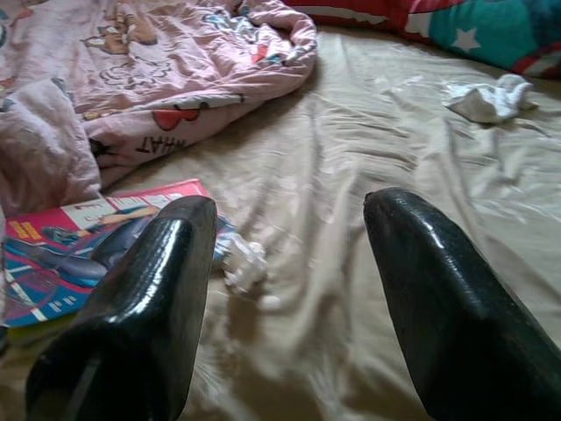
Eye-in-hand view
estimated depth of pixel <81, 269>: 34 cm
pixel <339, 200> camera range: 46 cm
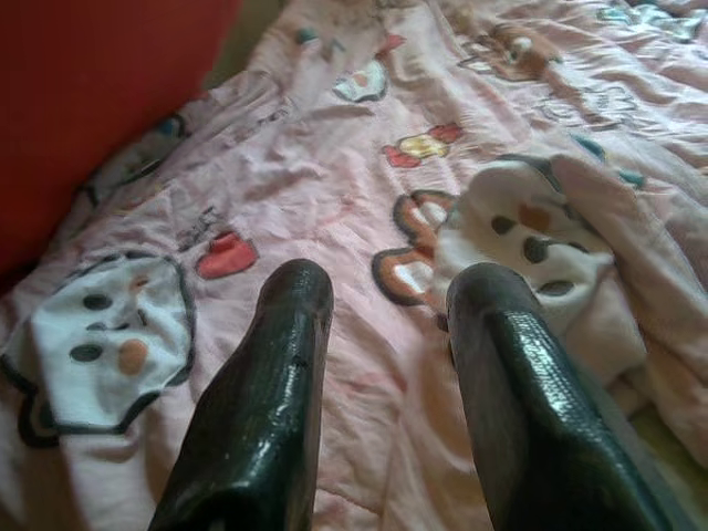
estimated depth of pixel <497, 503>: 7 cm
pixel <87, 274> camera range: 44 cm
